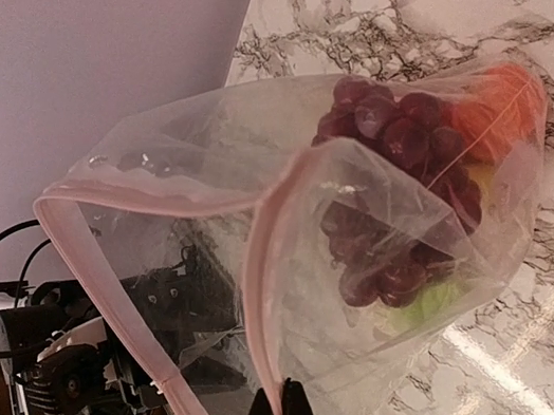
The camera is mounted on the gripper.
In the real scene, the spot at (7, 63) and the spot at (115, 42) are separated by 19.1cm, point to point.
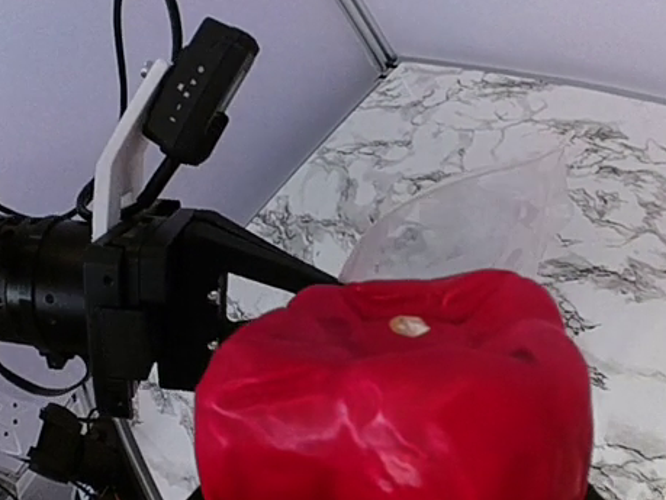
In the real scene, the red pepper at (399, 435) and the spot at (67, 319) are separated by 16.2cm, point to point.
